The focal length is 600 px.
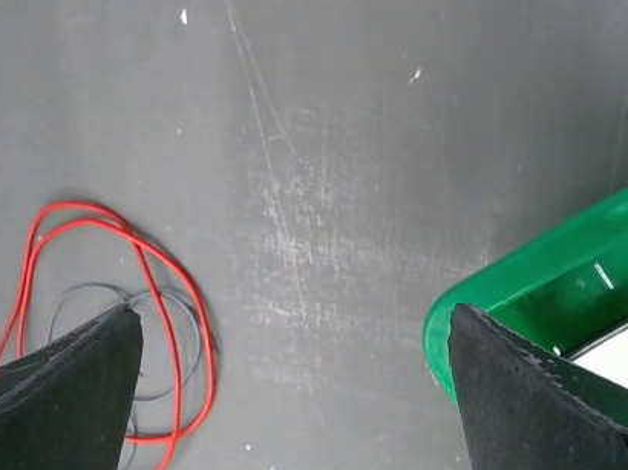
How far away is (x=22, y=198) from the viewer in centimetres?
34.7

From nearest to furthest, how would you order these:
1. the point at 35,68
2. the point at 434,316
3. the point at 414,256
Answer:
the point at 434,316, the point at 414,256, the point at 35,68

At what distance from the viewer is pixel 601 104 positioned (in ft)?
0.670

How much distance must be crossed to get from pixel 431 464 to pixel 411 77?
16.3cm

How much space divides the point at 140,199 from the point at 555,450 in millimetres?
256

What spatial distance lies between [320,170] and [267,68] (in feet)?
0.165

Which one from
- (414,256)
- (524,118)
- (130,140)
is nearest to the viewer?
(524,118)

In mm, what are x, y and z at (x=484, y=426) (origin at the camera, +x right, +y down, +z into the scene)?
(34, 38, 120)

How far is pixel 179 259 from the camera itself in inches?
11.86

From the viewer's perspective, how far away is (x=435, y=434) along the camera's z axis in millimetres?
256

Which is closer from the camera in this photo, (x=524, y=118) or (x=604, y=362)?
(x=604, y=362)

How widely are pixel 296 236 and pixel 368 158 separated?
4.9 cm

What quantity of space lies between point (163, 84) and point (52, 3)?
0.271ft

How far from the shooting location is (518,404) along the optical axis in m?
0.102

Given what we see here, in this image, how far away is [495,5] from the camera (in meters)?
0.213

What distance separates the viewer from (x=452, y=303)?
0.176m

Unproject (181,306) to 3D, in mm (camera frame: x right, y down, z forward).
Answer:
(-68, 37, 307)

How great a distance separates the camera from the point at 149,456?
34.0 cm

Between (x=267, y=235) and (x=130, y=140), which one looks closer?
(x=267, y=235)

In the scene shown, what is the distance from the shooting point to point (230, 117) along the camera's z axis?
0.892 ft

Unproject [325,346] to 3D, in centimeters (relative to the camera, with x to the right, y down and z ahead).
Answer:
(0.5, 5.1, 27.3)

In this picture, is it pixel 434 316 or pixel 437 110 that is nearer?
pixel 434 316

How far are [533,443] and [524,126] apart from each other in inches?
5.78
